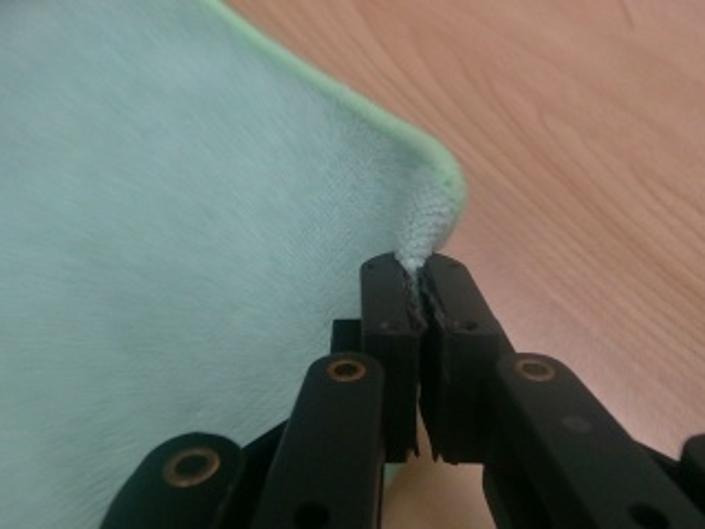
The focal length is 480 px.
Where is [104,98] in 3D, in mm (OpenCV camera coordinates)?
(-90, -60, 176)

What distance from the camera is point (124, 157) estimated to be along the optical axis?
6.47 inches

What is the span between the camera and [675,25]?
16.4cm

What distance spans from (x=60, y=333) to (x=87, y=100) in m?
0.094

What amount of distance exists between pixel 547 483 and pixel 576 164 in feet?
0.394

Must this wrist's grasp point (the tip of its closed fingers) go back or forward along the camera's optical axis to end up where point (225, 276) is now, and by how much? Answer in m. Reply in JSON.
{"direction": "forward", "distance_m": 0.019}

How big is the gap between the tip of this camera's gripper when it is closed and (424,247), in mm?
15

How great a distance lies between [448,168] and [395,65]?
54 mm

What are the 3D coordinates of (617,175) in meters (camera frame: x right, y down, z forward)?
(0.082, -0.028, 0.145)

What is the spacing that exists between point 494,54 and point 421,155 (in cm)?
5.6

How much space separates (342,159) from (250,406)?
0.261 ft

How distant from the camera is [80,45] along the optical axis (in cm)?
18.7

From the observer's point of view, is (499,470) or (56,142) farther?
(56,142)

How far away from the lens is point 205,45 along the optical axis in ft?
0.593

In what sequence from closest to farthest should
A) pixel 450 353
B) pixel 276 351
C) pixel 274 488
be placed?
1. pixel 274 488
2. pixel 450 353
3. pixel 276 351

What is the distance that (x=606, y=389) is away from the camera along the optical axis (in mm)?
122

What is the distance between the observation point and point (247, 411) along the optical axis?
108 mm

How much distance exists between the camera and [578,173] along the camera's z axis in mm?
146

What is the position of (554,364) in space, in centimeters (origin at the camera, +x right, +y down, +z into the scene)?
(3.1, 1.5, 7.2)

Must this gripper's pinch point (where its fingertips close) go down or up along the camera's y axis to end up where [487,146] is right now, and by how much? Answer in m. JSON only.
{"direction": "up", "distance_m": 0.044}

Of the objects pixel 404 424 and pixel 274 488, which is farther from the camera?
pixel 404 424

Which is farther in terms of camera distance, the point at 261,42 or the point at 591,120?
the point at 261,42

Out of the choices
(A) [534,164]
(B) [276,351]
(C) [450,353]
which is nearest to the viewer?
(C) [450,353]

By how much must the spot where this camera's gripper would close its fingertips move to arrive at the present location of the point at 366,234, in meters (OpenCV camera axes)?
(-0.008, -0.015, 0.020)

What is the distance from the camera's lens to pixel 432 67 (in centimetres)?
16.7

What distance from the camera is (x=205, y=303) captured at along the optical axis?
12.7 centimetres
